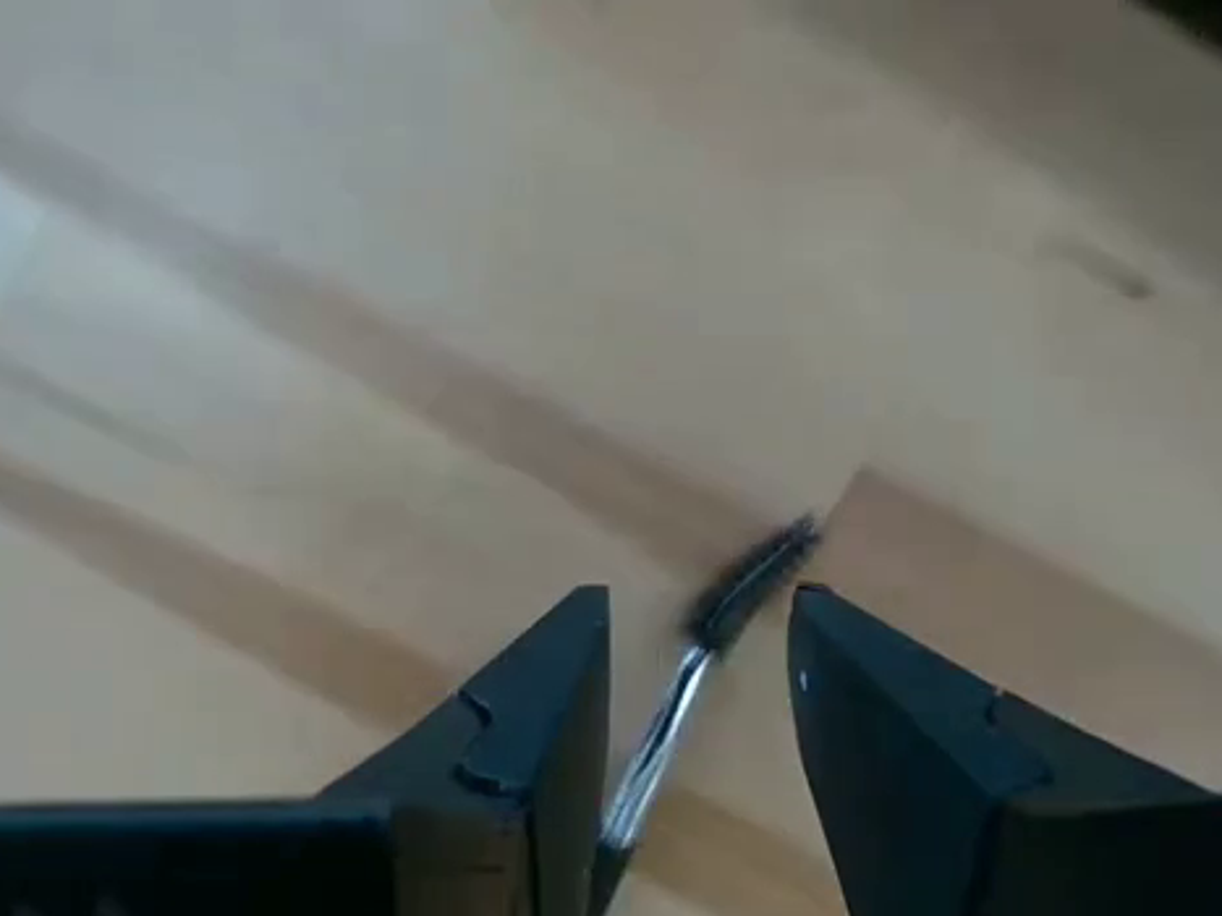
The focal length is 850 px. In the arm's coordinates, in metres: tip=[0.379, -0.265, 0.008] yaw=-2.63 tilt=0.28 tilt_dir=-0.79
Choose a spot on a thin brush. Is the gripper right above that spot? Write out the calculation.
Thin brush: at (744, 590)
Where the gripper would land: (714, 602)
Gap right in the picture ≈ 0.003 m
Gap up in the picture ≈ 0.002 m
Picture right, in the arm's axes = (cos(yaw), sin(yaw)) = (cos(-2.63), sin(-2.63)) = (-0.872, -0.490)
Picture up, in the arm's axes = (-sin(yaw), cos(yaw)) = (0.490, -0.872)
Move = gap right × picture right + gap up × picture up = 0.003 × (-0.872, -0.490) + 0.002 × (0.490, -0.872) = (-0.002, -0.003) m
Target = tip + move = (0.379, -0.265) + (-0.002, -0.003) = (0.377, -0.268) m
Distance to move = √((-0.002)² + (-0.003)²) = 0.004 m
Lined up (within 0.02 m)? 0.004 < 0.02, so yes
